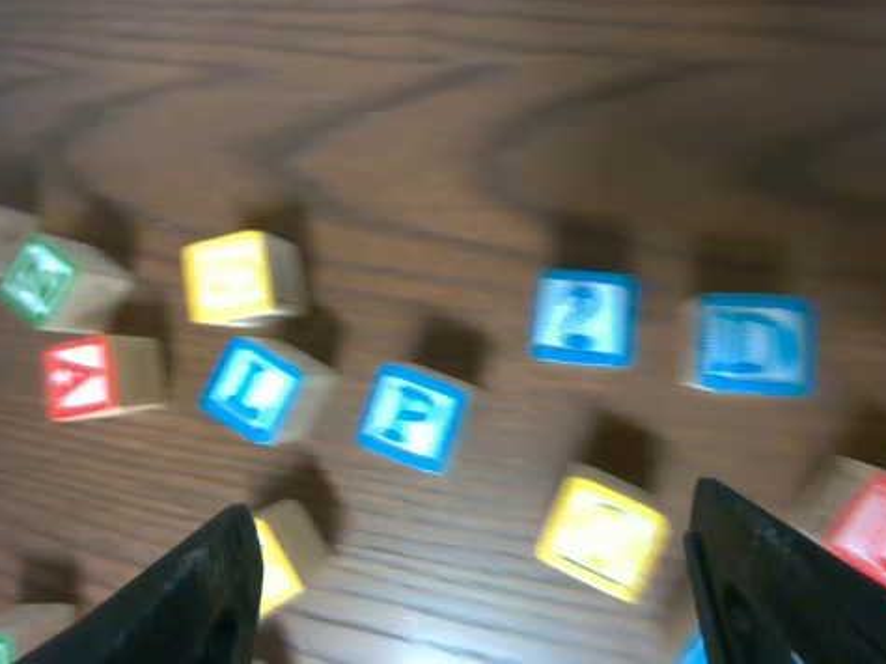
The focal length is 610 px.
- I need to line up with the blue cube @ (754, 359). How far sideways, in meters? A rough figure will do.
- 0.09 meters to the right or so.
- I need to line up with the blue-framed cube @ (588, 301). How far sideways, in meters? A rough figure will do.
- 0.04 meters to the right or so.
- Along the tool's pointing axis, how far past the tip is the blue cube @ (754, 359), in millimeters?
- Approximately 92 millimeters.
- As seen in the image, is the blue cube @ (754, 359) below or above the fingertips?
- In the image, the blue cube @ (754, 359) is above the fingertips.
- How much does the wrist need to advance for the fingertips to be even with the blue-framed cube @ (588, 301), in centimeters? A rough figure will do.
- Still 11 centimeters.
